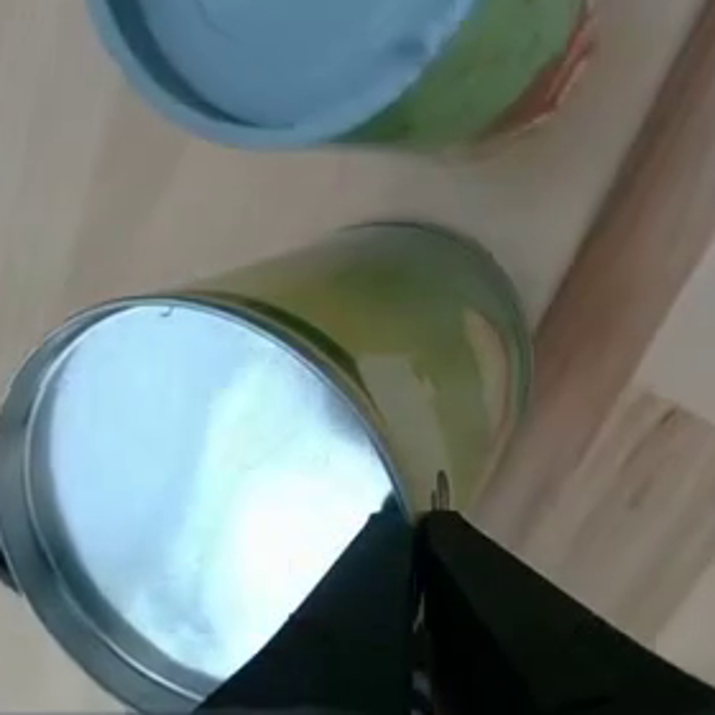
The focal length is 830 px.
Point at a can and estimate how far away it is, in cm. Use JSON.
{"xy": [259, 399], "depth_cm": 11.7}
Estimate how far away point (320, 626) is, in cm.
7.3
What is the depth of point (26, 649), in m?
0.346
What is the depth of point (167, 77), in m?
0.119
